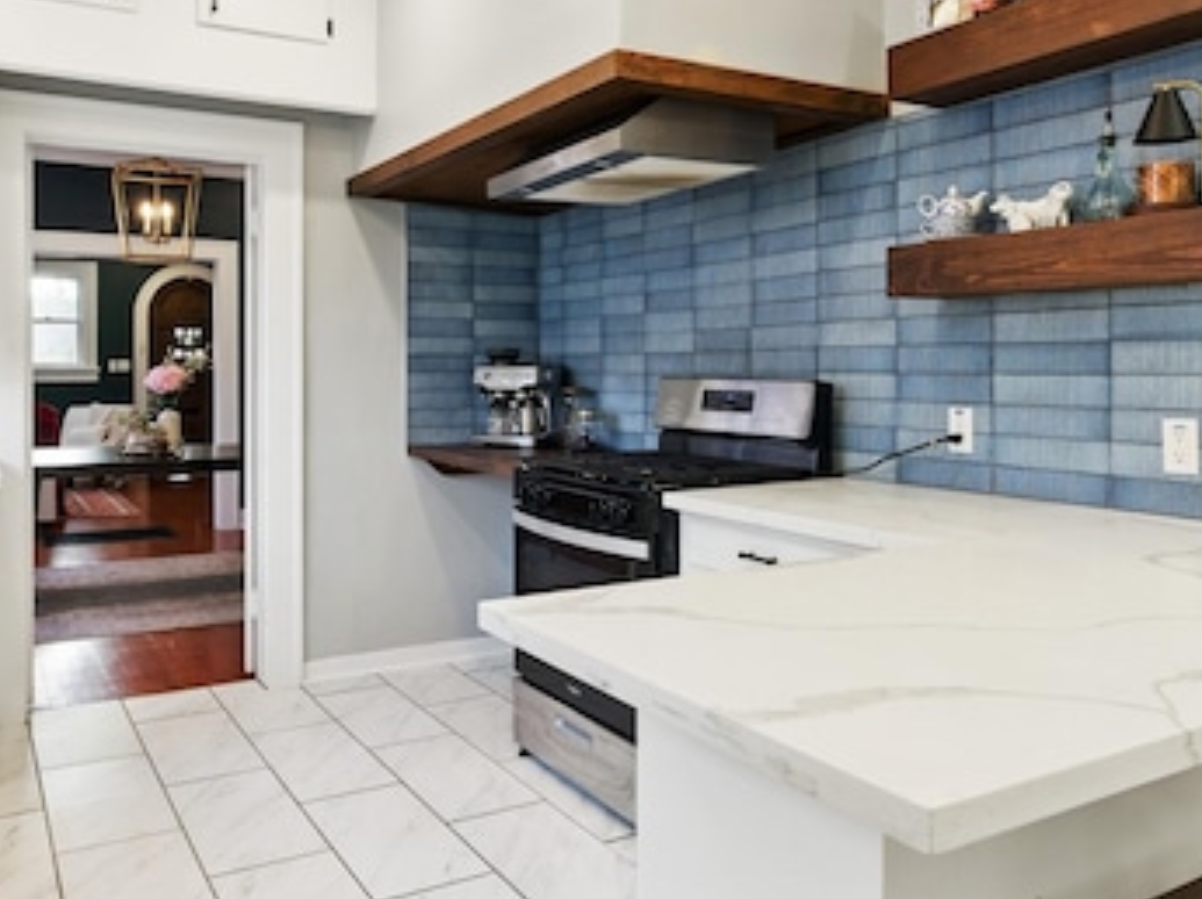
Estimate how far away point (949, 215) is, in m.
2.457
